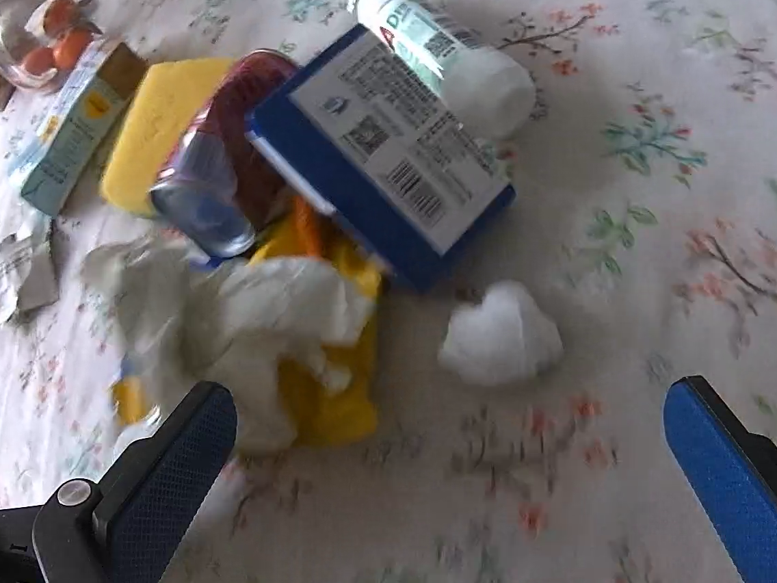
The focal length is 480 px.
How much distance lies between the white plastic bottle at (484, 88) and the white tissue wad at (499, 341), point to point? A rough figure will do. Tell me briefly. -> It comes to 0.10 m.
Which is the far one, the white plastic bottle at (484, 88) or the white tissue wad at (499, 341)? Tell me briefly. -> My answer is the white plastic bottle.
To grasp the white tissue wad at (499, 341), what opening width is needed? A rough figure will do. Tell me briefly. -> I'd estimate 0.04 m.
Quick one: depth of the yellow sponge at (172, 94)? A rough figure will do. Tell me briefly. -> Estimated at 0.21 m.
